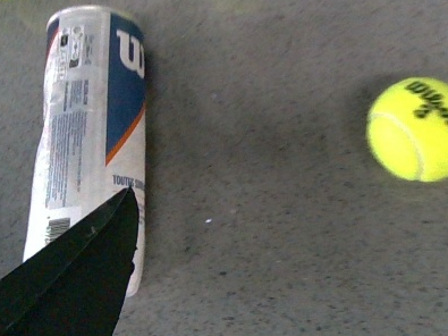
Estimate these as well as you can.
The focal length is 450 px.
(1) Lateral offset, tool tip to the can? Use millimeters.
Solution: left: 135
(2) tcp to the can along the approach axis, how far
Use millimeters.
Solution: 170
